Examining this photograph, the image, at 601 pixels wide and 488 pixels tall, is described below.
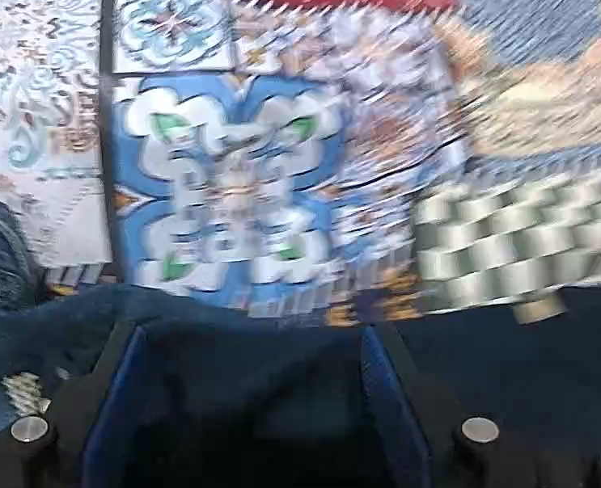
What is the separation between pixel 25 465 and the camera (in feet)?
0.218

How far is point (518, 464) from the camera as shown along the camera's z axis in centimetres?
7.0

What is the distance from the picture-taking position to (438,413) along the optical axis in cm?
8.9

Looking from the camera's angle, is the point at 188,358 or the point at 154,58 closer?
the point at 188,358

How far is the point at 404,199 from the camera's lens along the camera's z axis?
24.9cm

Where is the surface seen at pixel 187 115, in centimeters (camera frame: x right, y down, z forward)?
(-5.2, -5.9, 22.0)

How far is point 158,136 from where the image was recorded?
8.51 inches

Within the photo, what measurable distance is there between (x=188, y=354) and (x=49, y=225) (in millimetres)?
99

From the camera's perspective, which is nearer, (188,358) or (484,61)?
(188,358)

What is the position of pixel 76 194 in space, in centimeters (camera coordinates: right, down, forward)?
(-10.1, -2.2, 20.9)

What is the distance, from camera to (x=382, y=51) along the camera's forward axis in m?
0.276

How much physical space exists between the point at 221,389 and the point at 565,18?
0.310m

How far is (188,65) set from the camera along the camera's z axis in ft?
0.735

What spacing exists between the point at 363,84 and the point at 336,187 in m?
0.061

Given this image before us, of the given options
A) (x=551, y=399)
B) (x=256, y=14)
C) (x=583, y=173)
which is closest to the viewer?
(x=551, y=399)

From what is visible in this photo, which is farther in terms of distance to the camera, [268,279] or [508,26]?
[508,26]

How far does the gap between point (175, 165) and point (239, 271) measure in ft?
0.199

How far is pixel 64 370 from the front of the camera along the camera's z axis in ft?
0.589

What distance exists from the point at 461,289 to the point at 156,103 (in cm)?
15.9

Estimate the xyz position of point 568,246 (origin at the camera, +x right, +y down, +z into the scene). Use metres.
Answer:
(0.120, 0.003, 0.199)

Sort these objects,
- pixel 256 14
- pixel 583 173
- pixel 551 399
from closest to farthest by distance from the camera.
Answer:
pixel 551 399 < pixel 583 173 < pixel 256 14

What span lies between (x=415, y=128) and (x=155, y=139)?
0.142 metres

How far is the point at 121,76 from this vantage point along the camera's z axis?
213 mm
